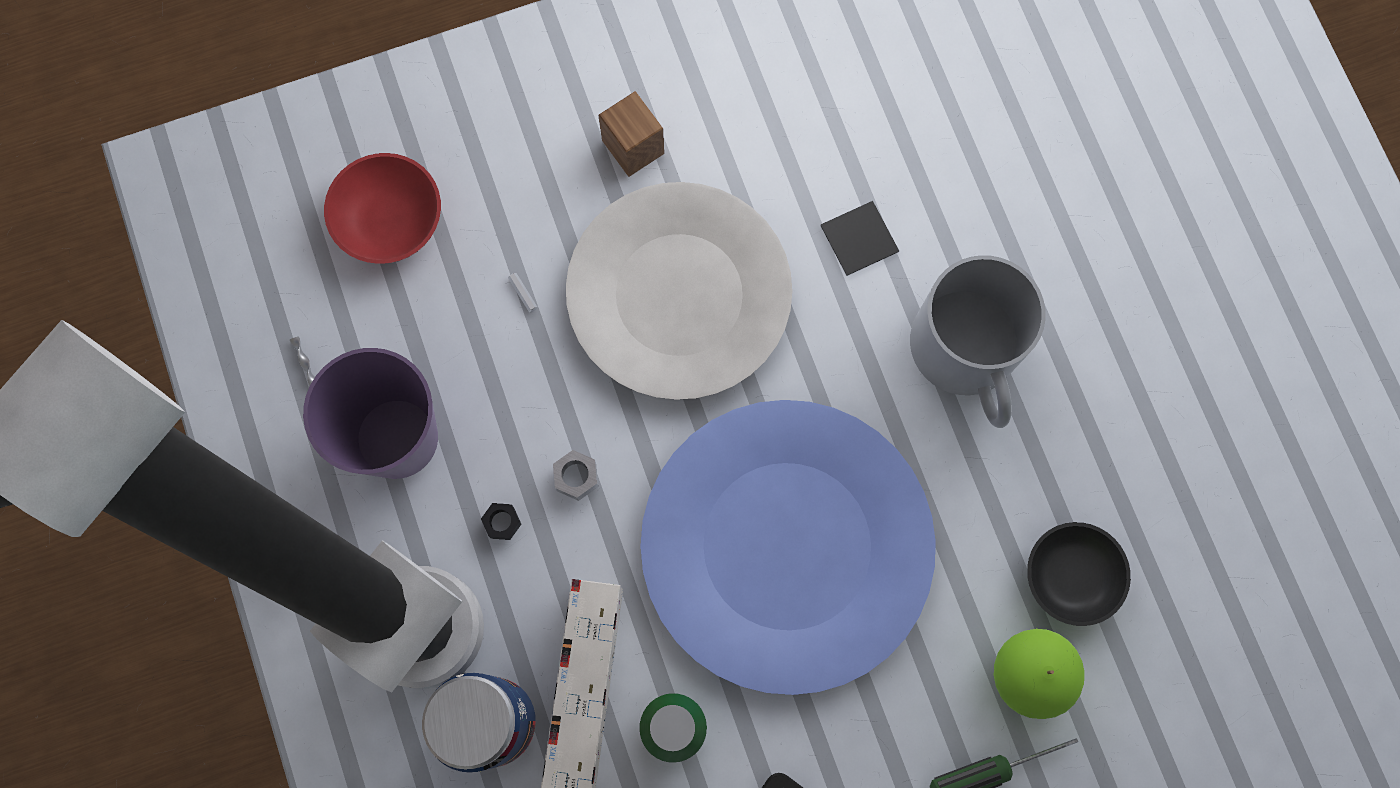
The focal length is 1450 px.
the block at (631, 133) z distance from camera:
112.0 cm
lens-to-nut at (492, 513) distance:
109.6 cm
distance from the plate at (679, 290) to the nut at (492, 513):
22.8 cm
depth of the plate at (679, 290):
114.5 cm
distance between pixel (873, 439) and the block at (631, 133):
30.1 cm
